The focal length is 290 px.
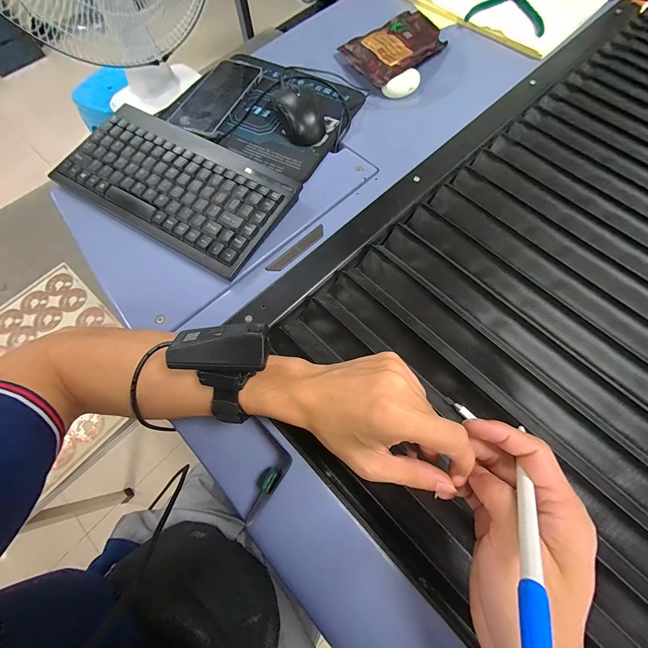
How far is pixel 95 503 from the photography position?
89.9 cm

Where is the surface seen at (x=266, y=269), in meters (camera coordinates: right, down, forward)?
(-0.065, -0.063, 0.334)

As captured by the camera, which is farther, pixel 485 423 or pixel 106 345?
pixel 106 345

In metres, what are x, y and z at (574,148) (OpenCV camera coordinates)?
(0.344, -0.241, 0.402)

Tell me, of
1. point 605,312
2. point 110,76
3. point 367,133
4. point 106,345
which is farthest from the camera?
point 110,76

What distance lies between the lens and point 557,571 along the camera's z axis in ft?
0.503

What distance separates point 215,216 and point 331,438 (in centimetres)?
27.3

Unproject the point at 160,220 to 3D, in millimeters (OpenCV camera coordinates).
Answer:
(-188, -119, 337)

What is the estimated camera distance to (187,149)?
371 mm

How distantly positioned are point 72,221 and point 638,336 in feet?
2.221

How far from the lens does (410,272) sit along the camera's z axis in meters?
0.345

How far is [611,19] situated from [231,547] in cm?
106.4

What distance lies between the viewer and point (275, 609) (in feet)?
1.280

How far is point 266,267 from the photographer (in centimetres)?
33.4

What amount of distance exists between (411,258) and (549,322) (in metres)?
0.169

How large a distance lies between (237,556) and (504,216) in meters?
0.587

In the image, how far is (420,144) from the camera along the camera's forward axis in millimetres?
401

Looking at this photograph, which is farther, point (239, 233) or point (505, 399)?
point (239, 233)

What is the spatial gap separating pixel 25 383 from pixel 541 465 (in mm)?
355

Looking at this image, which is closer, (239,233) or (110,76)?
(239,233)

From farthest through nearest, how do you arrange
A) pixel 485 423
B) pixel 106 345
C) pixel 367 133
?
1. pixel 367 133
2. pixel 106 345
3. pixel 485 423

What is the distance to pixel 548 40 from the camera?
46.8cm

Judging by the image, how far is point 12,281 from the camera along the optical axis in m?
0.660
